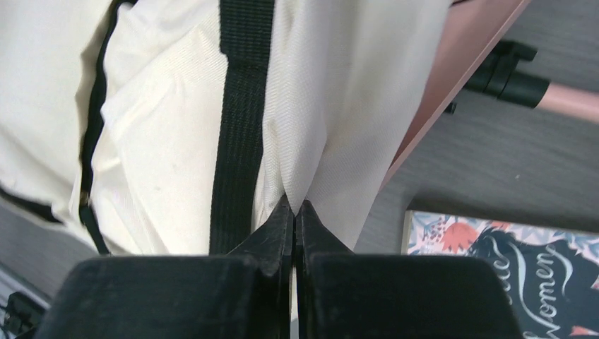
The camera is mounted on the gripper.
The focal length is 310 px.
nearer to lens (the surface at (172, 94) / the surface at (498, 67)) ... surface at (172, 94)
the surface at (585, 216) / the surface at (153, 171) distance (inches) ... 14
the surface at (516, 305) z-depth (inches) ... 10
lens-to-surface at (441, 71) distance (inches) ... 9
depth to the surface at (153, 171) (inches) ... 9
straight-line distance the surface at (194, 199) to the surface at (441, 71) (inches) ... 8
